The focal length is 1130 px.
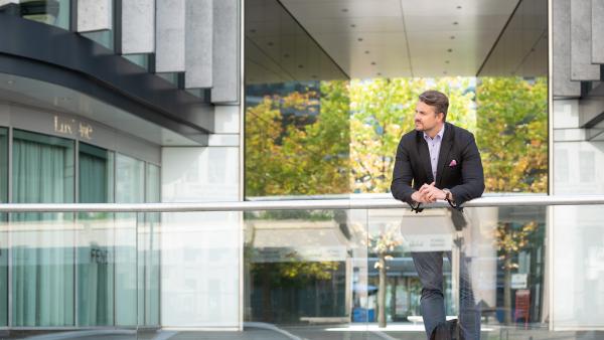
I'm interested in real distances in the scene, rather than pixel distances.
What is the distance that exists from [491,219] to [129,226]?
2.37 meters

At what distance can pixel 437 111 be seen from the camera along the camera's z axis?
658 centimetres

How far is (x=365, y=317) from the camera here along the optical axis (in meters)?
7.34

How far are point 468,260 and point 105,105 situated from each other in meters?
12.9

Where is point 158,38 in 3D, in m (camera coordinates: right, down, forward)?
(-2.65, -2.43, 20.89)

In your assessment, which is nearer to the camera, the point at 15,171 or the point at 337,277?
the point at 337,277

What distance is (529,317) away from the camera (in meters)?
7.19

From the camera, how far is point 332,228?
24.5 feet

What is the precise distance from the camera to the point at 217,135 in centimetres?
2467

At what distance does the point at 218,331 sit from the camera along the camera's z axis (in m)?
7.46

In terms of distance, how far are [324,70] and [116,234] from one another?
22.4 meters

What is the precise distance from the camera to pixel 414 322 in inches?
291

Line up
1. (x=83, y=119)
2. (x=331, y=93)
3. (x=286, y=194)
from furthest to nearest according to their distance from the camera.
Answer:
(x=331, y=93) → (x=286, y=194) → (x=83, y=119)

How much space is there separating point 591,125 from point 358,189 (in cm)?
2120

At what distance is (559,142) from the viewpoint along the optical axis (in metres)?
24.5

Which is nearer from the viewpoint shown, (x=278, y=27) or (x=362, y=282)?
(x=362, y=282)

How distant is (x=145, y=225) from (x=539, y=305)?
261 centimetres

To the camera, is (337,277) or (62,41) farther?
(62,41)

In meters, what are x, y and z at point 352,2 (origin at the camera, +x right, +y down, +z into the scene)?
(1.13, -3.72, 25.06)

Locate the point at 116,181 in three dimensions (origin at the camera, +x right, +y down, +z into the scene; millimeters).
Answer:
(-3771, 235, 22953)

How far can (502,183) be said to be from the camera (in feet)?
87.4

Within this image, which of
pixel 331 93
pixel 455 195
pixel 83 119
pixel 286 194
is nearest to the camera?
pixel 455 195

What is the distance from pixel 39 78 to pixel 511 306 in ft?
35.4
